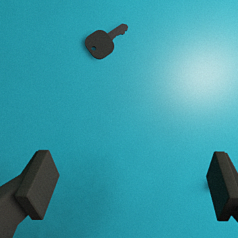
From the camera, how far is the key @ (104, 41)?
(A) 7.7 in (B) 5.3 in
(A)
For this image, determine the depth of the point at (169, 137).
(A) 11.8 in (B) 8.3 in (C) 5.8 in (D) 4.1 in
(B)
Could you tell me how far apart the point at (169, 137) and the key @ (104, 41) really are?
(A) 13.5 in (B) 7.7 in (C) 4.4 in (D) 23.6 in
(C)
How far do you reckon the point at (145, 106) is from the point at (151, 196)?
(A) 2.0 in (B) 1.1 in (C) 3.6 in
(C)
